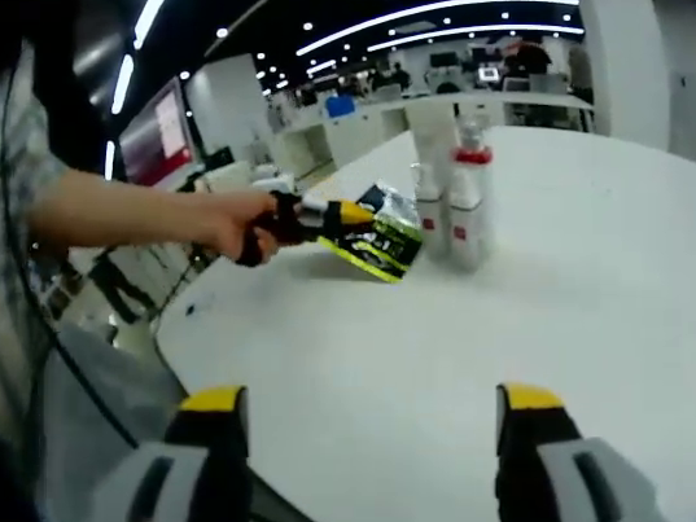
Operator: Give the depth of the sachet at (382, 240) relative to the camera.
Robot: about 13.5 in
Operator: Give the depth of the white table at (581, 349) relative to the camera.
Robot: about 6.3 in
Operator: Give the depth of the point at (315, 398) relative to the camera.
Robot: about 8.6 in
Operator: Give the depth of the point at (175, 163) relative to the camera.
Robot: about 20.8 in
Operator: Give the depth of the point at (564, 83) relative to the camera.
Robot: about 75.0 in
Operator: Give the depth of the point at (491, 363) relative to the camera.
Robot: about 7.5 in
